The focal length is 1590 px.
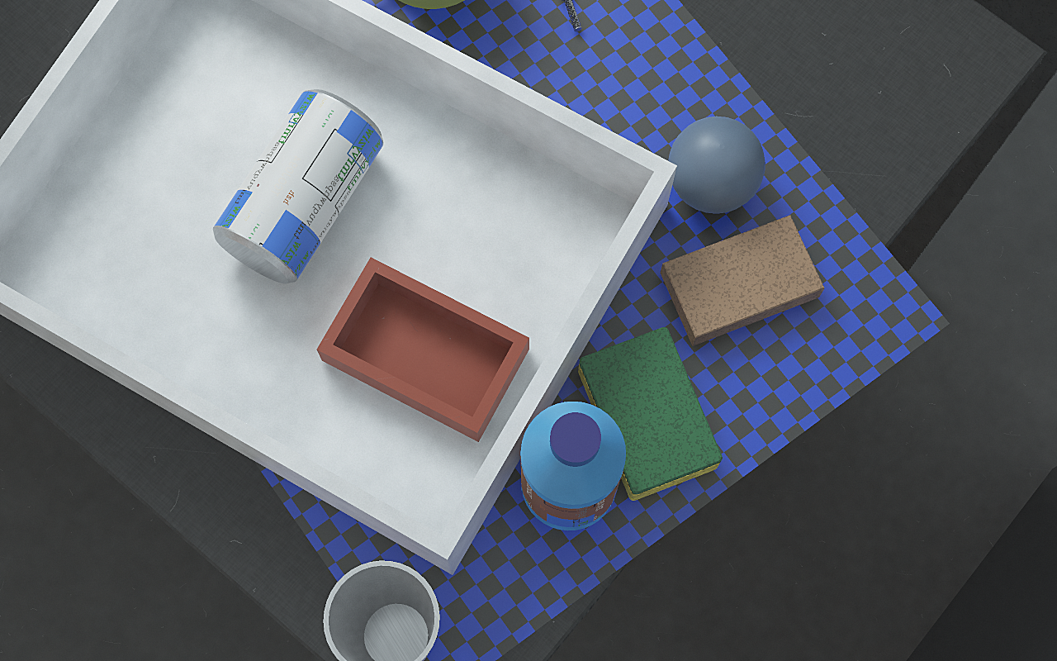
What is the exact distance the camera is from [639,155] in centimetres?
105.4

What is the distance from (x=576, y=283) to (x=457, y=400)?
11.7cm

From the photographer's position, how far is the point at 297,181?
41.55 inches

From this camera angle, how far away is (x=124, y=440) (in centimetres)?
107.6

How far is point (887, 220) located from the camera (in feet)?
3.68

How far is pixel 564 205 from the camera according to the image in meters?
1.12

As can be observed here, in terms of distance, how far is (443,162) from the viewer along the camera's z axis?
1.13m

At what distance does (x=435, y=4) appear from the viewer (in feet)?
3.80

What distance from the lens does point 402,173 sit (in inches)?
44.37

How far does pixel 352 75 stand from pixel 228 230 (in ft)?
0.56

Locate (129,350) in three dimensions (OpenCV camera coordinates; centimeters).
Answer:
(-27.4, 1.4, 109.0)

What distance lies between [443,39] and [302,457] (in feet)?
1.13

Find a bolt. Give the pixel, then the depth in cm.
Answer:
(572, 15), 115.7 cm

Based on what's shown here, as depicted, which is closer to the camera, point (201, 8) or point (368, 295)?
point (368, 295)

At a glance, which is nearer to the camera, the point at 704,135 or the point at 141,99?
the point at 704,135

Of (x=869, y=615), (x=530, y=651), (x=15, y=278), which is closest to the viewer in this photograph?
(x=530, y=651)

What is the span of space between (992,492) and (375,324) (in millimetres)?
958

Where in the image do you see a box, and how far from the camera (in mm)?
[741,280], 1085 mm

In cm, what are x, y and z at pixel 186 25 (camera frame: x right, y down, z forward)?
(-25.0, -22.3, 115.9)
